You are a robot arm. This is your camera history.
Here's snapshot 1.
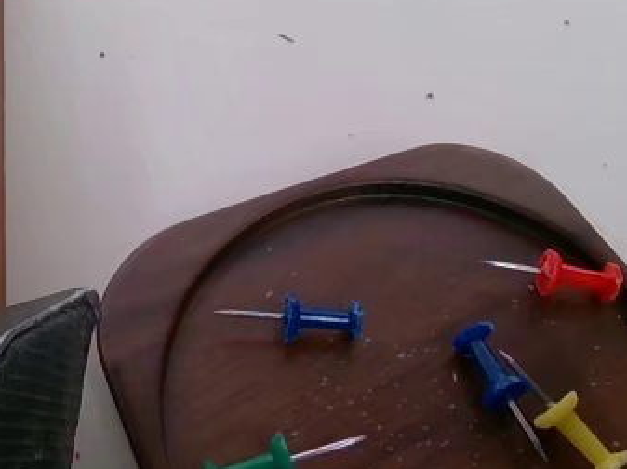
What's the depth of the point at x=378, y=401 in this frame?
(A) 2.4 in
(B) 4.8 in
B
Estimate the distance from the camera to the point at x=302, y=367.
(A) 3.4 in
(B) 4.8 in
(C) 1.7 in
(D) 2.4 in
B
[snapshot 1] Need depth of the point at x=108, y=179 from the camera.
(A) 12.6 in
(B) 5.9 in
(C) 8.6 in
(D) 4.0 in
B
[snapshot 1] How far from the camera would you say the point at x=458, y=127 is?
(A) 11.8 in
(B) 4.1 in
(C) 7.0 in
C
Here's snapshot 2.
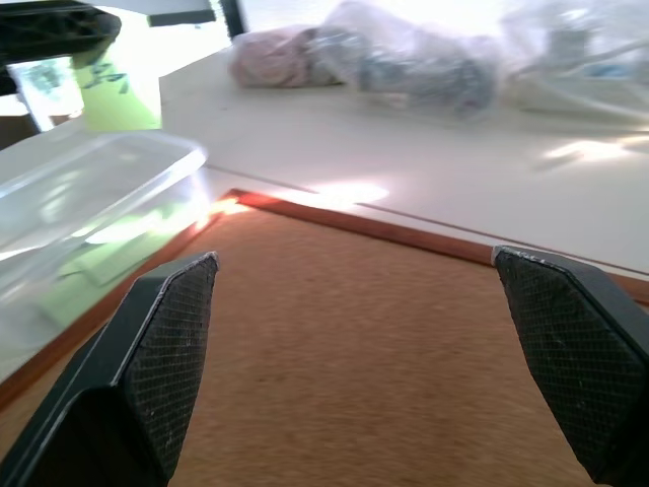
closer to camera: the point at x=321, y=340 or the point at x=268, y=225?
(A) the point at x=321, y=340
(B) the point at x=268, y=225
A
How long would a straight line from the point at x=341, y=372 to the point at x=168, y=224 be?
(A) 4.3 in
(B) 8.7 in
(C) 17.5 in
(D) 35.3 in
B
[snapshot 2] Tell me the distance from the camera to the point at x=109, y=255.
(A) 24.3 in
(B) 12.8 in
B
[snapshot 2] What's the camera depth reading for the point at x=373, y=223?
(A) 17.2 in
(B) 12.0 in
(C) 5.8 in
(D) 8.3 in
B
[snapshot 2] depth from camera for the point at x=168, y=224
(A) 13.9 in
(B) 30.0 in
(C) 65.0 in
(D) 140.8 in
A
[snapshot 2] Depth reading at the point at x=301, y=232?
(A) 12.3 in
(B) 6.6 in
A
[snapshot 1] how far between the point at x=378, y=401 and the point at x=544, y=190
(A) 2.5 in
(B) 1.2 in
A
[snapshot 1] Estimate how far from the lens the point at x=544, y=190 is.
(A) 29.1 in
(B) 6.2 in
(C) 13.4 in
B
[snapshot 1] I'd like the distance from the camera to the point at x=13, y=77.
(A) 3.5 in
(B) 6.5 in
B
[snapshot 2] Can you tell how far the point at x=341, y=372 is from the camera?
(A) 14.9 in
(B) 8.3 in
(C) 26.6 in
B
